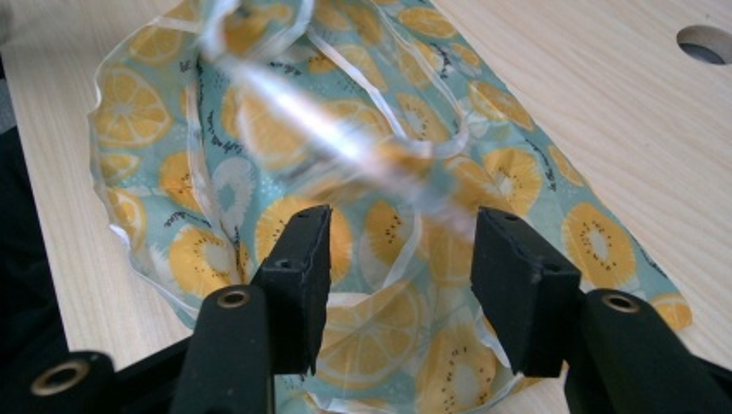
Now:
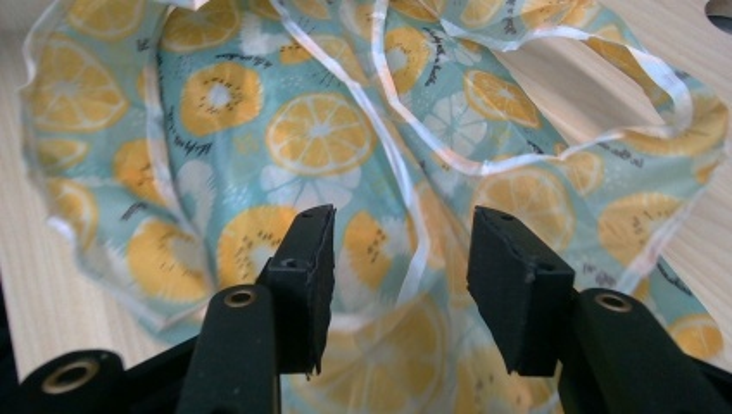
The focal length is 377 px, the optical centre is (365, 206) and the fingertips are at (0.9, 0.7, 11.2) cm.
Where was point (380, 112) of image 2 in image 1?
[397, 114]
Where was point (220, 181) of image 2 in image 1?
[255, 176]
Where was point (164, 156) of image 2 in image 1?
[201, 164]
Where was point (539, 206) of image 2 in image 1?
[529, 198]
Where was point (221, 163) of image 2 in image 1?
[256, 160]
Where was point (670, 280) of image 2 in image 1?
[650, 264]
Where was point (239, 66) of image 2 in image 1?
[271, 73]
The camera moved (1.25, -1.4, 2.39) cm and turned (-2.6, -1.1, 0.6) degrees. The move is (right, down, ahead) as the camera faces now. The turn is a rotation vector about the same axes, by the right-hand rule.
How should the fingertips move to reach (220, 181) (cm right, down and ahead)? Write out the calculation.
In image 1: (255, 176)
Lens distortion: small
Without the rotation = (255, 176) rotated by (2.6, 1.1, -0.6) degrees = (262, 160)
Disparity in x = 262 - 220 = 42 px
Pixels from centre = 262 - 365 = -103 px
Depth = (focal length × move right - pixels from centre × move ahead) / disparity = (377 × 1.25 - (-103) × 2.39) / 42 = (471.25 - (-246.17)) / 42 = 717.42 / 42 = 17.1 cm
Right of the camera = (x - centre x) × depth / focal length = (220 - 365) × 17.1 / 377 = -6.6 cm
Down from the camera = (y - centre y) × depth / focal length = (181 - 206) × 17.1 / 377 = -1.1 cm
Offset = (right, down, depth) - fingertips = (-6.6, -1.1, 17.1) - (0.9, 0.7, 11.2) = (-7.5, -1.8, 5.9) cm
Would the fingertips close on that exact spot? no
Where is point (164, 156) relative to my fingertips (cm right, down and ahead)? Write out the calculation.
In image 1: (201, 164)
Lens distortion: small
Without the rotation = (201, 164) rotated by (2.6, 1.1, -0.6) degrees = (208, 149)
Disparity in x = 208 - 164 = 44 px
Pixels from centre = 208 - 365 = -157 px
Depth = (focal length × move right - pixels from centre × move ahead) / disparity = (377 × 1.25 - (-157) × 2.39) / 44 = (471.25 - (-375.23)) / 44 = 846.48 / 44 = 19.2 cm
Right of the camera = (x - centre x) × depth / focal length = (164 - 365) × 19.2 / 377 = -10.2 cm
Down from the camera = (y - centre y) × depth / focal length = (156 - 206) × 19.2 / 377 = -2.5 cm
Offset = (right, down, depth) - fingertips = (-10.2, -2.5, 19.2) - (0.9, 0.7, 11.2) = (-11.1, -3.2, 8.0) cm
Would the fingertips close on that exact spot? no
